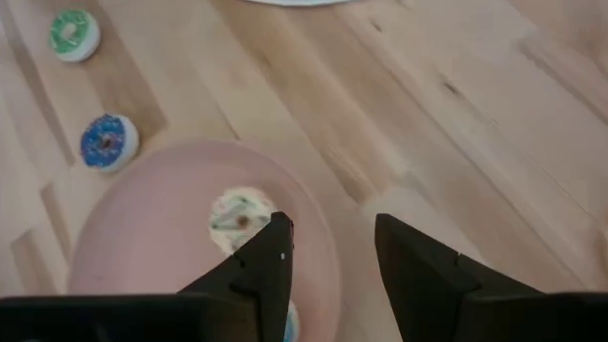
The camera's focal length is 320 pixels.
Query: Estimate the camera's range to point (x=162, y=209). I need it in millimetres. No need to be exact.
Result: I'd estimate 247 millimeters.
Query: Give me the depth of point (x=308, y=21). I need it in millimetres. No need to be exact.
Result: About 263 millimeters.
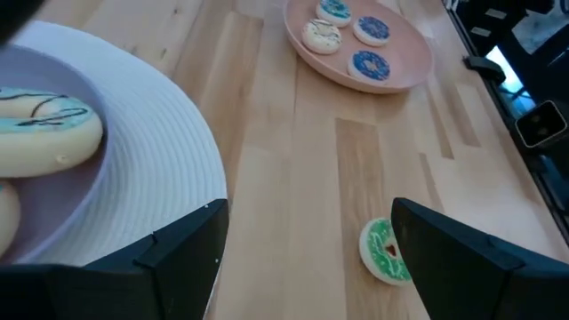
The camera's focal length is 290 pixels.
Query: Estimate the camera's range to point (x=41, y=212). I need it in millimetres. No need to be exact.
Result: I'd estimate 175 millimeters.
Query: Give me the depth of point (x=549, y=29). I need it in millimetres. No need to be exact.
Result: About 2118 millimeters.
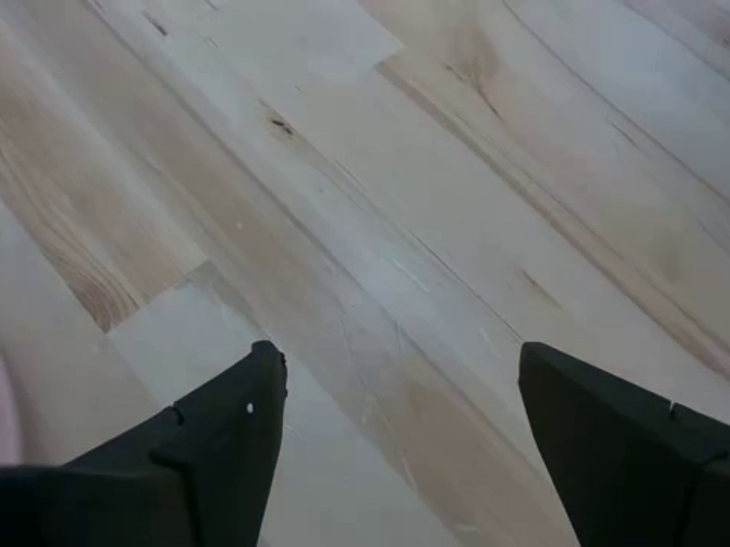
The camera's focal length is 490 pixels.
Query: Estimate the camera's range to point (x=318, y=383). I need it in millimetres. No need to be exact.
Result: I'd estimate 168 millimeters.
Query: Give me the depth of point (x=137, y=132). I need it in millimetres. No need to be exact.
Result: About 198 millimeters.
